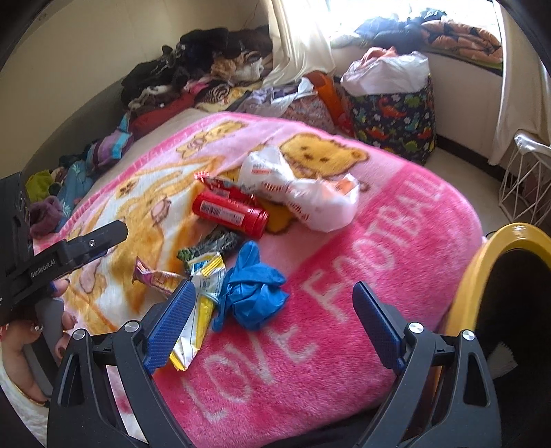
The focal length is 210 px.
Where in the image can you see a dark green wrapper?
(213, 246)

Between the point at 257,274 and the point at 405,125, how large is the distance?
1070mm

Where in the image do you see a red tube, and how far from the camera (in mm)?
(230, 213), 240 mm

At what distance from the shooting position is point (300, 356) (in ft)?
0.481

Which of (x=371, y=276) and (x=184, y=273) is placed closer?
(x=371, y=276)

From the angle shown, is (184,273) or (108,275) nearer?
(184,273)

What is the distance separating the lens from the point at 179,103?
1.297 meters

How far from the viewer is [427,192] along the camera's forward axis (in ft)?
0.724

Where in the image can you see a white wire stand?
(527,179)

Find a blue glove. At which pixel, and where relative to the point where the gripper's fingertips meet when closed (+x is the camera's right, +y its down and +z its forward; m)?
[251, 292], offset (-0.020, 0.018, 0.038)

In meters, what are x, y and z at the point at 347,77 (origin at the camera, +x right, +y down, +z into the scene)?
(0.371, -0.756, 0.832)

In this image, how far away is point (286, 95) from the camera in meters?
1.157

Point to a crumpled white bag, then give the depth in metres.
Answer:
(303,193), 0.215 metres

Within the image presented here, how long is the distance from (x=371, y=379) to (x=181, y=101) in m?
1.791

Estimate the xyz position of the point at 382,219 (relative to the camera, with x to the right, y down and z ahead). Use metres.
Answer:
(0.123, -0.008, 0.217)

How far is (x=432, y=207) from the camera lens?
0.204 meters

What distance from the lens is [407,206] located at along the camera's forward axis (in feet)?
0.708

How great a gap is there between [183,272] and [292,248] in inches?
4.99

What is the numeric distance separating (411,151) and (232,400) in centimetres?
122.6

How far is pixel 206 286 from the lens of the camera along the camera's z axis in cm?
18.1

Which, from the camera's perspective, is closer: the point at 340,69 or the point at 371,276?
the point at 371,276

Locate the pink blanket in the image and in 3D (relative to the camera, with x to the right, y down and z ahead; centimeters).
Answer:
[396, 220], at (13.7, -0.7, 21.0)

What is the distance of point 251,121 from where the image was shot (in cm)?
57.3
